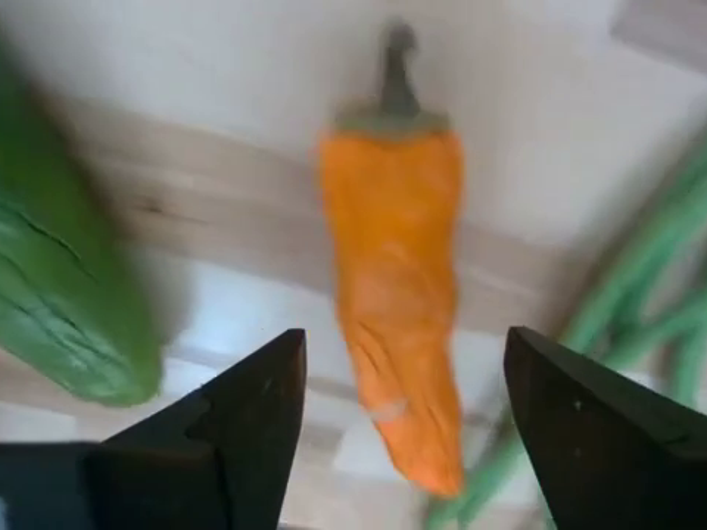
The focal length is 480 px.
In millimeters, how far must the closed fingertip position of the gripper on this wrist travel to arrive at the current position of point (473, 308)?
52

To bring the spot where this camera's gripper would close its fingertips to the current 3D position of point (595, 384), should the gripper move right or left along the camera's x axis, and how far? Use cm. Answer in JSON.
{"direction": "right", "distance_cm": 2.5}

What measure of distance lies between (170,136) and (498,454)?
0.564 ft

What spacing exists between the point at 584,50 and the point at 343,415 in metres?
0.148

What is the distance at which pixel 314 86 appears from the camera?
11.3cm

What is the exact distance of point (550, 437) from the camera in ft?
0.276

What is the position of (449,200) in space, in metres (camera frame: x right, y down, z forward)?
(0.022, -0.015, 0.110)

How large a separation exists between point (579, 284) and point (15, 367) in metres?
0.199

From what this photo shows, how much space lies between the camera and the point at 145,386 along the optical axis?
0.143 m

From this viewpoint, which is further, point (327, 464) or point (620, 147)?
point (327, 464)

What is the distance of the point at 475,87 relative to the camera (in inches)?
4.41

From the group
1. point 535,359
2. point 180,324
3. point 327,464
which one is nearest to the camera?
point 535,359

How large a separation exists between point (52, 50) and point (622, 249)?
0.157 meters

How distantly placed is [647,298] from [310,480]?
0.526 feet

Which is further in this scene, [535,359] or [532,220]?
[532,220]

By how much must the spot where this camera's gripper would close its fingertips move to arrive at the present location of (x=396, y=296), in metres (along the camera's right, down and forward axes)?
(-0.002, -0.011, 0.007)

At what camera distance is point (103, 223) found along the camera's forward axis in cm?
12.7

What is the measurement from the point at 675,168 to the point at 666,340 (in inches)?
2.63

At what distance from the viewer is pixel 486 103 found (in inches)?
4.50

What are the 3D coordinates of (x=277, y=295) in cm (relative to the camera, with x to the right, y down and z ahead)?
(-2.4, 1.0, 15.2)

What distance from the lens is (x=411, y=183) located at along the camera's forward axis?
10.5cm

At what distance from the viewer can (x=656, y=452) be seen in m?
0.058

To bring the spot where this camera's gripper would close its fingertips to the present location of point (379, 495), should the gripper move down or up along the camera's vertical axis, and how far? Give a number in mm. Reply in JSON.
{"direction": "down", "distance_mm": 91}

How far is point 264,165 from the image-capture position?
4.93 inches

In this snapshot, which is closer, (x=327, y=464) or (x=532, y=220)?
(x=532, y=220)

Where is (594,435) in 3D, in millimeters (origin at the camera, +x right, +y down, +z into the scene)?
(36, 26, 70)

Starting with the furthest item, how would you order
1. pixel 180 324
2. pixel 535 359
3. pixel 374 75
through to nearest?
pixel 180 324
pixel 374 75
pixel 535 359
